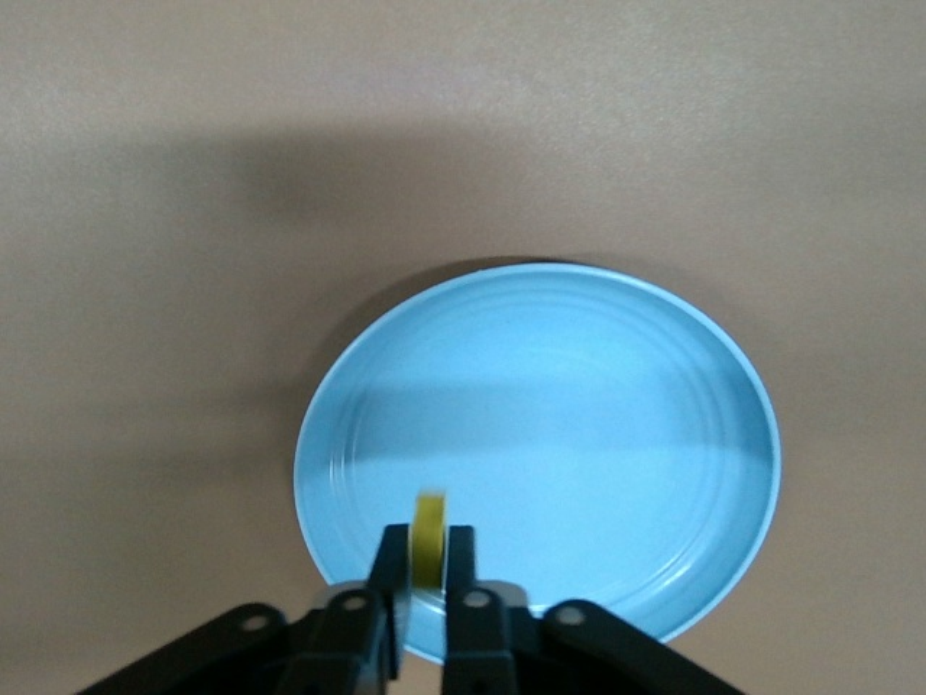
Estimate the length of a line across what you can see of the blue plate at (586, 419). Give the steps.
Real size ~ 18.5 cm
Edges: (313, 398), (779, 479)
Size in the image = sqrt((779 - 313)**2 + (479 - 398)**2) = 473 px
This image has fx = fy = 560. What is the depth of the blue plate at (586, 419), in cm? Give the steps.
Depth = focal length * real size / size in the image = 560 * 18.5 / 473 = 21.9 cm
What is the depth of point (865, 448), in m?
0.245
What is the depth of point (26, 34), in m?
0.192
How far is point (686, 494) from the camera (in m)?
0.245
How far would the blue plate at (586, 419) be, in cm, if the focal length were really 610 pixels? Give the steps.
Depth = focal length * real size / size in the image = 610 * 18.5 / 473 = 23.9 cm
